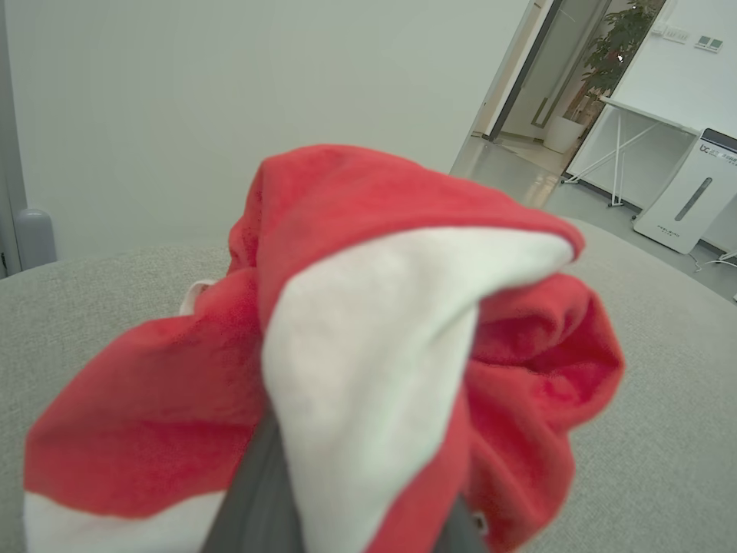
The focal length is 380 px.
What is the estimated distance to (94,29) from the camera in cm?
36.9

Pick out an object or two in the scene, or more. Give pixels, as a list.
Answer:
- clothing [376,346]

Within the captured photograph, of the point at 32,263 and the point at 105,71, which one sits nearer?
the point at 105,71

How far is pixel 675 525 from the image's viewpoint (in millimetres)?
228

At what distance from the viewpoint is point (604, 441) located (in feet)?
0.867

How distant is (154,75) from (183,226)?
22.7cm

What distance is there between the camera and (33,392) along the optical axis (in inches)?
6.59

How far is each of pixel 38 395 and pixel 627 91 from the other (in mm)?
3748

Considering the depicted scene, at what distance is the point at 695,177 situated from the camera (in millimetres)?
2327

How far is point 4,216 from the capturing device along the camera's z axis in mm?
408

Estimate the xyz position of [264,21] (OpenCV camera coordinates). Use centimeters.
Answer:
(-13.8, -34.3, 48.5)

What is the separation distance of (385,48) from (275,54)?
21.5 centimetres

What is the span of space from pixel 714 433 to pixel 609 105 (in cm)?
344.5

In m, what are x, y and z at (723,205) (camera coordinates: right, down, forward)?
(2.050, -0.411, 2.288)

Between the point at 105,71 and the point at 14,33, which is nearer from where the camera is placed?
the point at 14,33

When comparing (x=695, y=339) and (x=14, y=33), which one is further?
(x=695, y=339)

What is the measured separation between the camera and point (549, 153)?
406.4cm

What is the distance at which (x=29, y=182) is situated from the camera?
0.408 metres
